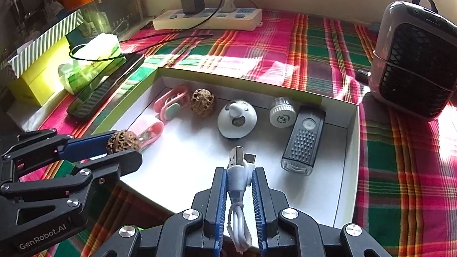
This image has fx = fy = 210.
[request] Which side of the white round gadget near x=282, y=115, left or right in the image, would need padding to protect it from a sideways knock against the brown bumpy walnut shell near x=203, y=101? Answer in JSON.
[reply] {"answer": "left"}
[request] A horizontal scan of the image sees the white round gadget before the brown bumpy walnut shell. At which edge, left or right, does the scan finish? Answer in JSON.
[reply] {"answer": "left"}
